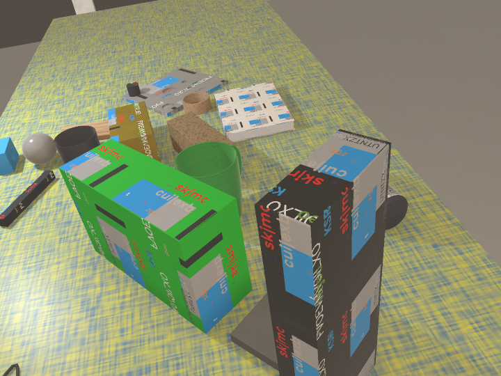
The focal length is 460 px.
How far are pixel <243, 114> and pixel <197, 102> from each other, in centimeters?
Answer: 14 centimeters.
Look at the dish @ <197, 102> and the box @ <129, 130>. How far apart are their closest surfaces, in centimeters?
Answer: 8 centimeters.
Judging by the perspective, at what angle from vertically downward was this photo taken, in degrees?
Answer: 54 deg.
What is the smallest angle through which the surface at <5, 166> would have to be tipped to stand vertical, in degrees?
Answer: 0 deg.
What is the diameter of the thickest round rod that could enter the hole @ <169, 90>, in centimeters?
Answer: 3 centimeters.
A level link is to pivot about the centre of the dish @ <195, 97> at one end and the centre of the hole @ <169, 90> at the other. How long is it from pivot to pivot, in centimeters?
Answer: 11 centimeters.
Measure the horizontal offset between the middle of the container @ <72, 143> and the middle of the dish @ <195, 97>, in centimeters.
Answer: 24 centimeters.
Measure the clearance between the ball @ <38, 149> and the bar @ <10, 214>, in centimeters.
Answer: 3 centimeters.
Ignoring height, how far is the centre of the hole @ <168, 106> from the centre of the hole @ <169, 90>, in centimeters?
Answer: 8 centimeters.
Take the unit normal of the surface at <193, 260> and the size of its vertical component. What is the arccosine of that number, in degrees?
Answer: 90 deg.
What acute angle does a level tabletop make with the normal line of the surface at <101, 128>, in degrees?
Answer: 90 deg.
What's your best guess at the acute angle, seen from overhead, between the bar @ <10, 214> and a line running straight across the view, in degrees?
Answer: 75 deg.
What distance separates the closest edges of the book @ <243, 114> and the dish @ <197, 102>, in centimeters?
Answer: 1 centimeter.
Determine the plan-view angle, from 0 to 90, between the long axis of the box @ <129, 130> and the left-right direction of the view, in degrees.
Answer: 73 deg.
